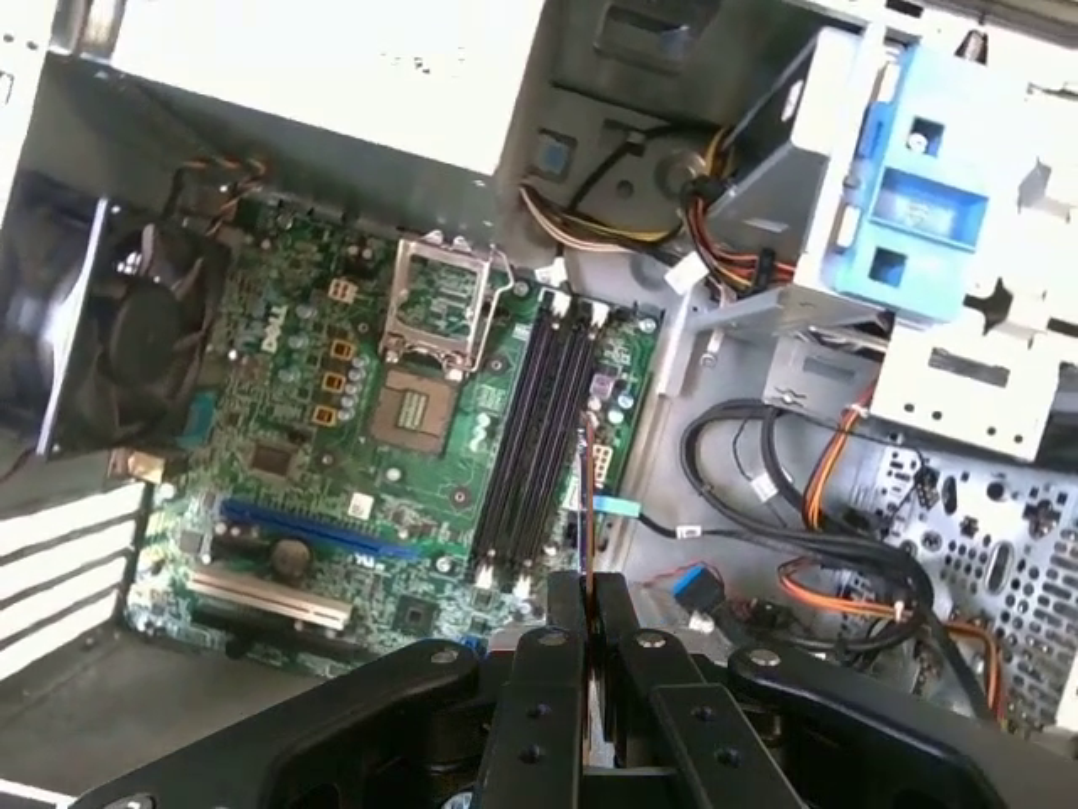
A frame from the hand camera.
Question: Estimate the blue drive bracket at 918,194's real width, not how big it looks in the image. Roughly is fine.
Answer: 4 cm

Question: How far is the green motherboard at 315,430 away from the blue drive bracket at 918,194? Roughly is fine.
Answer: 30 cm

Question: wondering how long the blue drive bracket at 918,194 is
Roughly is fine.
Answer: 8 cm

